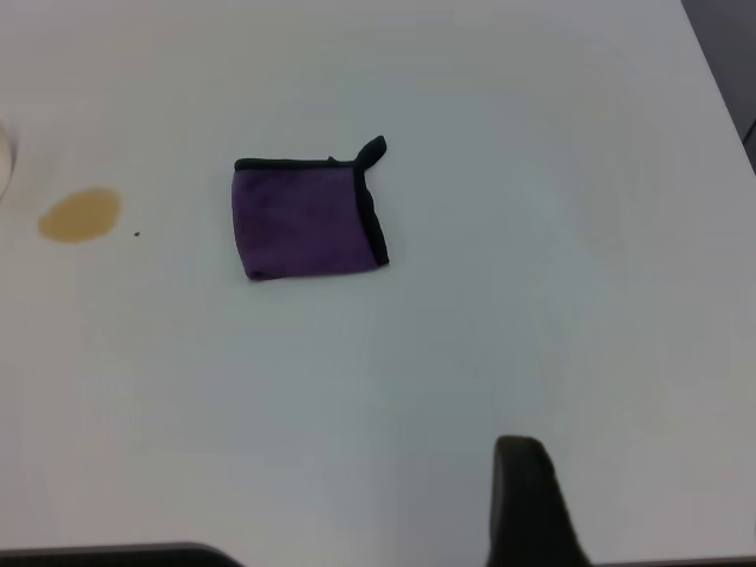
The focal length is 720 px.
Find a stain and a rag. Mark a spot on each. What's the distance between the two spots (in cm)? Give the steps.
Stain: pixel (80, 215), depth: about 59.5 cm
Rag: pixel (307, 222), depth: about 57.9 cm
Difference across the image: about 18.7 cm
Depth difference = 59.5 - 57.9 = 1.6 cm
Straight-line distance = sqrt(difference across the image^2 + depth difference^2) = sqrt(18.7^2 + 1.6^2) = 18.8 cm
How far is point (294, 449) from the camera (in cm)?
48.8
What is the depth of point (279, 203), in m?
0.588
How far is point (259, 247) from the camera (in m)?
0.566
